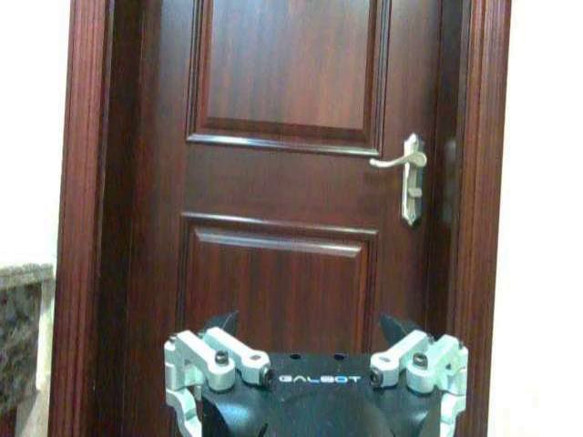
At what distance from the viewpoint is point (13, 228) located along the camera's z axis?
1.871ft

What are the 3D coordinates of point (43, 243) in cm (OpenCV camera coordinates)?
(-49.7, 3.3, 57.0)

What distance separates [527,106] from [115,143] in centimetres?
82.3

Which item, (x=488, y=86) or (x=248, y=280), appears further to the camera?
(x=248, y=280)

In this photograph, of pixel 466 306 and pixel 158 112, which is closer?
pixel 466 306

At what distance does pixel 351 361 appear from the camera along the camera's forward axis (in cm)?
13.5

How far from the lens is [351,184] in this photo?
66.4cm

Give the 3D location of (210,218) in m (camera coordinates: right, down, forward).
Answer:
(-0.198, -0.004, 0.677)

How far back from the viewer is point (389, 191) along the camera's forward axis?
2.163 feet

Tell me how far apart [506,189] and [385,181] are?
22.6cm

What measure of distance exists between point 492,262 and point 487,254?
0.01m

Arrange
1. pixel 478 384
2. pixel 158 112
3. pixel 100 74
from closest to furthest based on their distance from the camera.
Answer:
1. pixel 478 384
2. pixel 100 74
3. pixel 158 112

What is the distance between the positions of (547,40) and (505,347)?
0.44 meters

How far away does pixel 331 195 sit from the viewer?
66.5 cm

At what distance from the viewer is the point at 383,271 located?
658 millimetres

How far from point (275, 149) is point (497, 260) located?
18.91 inches

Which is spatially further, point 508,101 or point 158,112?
point 158,112

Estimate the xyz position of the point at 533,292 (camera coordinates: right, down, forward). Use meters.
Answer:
(0.445, 0.101, 0.550)

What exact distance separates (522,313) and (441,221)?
190 mm

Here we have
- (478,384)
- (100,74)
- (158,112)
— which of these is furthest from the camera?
(158,112)

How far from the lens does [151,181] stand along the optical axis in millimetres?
680

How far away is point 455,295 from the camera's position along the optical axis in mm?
552

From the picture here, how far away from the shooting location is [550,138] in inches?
21.81
